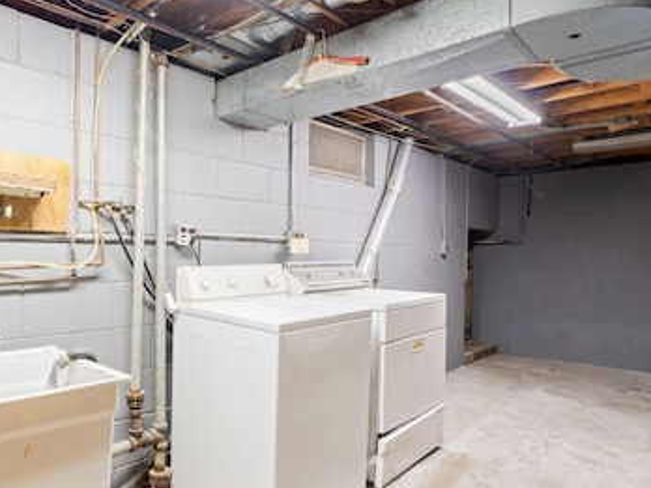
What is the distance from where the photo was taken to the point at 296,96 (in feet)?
7.84

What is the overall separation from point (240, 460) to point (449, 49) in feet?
6.05

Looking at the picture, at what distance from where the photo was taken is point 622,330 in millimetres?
5853

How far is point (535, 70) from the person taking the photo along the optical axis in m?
3.05

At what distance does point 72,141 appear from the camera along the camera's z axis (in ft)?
6.50

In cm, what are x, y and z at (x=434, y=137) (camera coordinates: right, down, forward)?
(87, -90, 439)

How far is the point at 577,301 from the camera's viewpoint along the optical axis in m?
6.08

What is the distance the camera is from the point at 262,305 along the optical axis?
7.79 feet

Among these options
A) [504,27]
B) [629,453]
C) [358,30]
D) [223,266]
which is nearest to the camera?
[504,27]

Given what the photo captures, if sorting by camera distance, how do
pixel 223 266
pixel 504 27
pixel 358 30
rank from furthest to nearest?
pixel 223 266, pixel 358 30, pixel 504 27

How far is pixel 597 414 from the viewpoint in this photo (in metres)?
4.14

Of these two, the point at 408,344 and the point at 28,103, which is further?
the point at 408,344

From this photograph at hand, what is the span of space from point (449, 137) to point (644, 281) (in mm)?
2888

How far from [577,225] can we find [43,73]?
5.80 meters

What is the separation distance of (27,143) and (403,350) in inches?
83.5

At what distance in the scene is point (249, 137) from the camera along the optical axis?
291 cm

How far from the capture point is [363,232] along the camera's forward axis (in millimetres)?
4073

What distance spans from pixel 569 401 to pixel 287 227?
9.62 feet

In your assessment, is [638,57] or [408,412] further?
[408,412]

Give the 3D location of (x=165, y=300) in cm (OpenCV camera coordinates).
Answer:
(-82, 29, 231)

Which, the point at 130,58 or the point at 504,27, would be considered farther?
the point at 130,58

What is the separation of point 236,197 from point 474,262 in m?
4.55

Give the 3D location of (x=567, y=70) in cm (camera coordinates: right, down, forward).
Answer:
(98, -73, 229)
